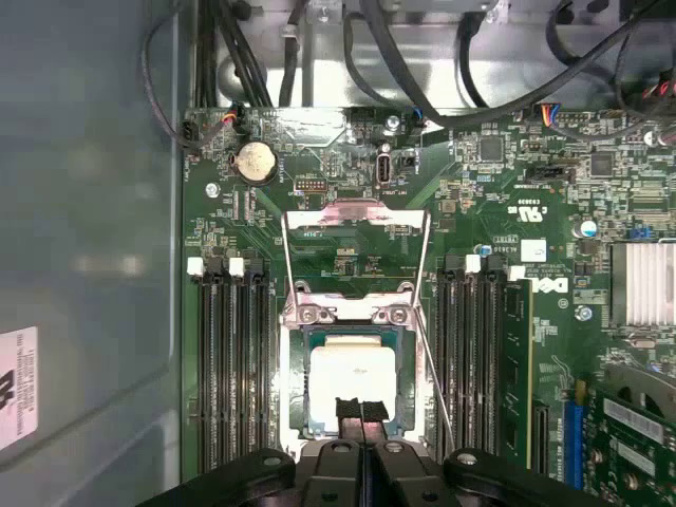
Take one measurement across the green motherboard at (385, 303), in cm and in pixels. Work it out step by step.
Actual size ≈ 22.8 cm
Endpoints: (183, 298), (614, 309)
Size in the image = sqrt((614 - 183)^2 + (309 - 298)^2) = 431 px
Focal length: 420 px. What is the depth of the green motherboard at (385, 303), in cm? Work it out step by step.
Depth = focal length * actual size / size in the image = 420 * 22.8 / 431 = 22.2 cm
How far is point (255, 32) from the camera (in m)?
0.239
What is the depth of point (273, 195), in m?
0.221
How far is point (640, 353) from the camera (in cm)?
21.8
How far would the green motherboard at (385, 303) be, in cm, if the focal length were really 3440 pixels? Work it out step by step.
Depth = focal length * actual size / size in the image = 3440 * 22.8 / 431 = 182.0 cm
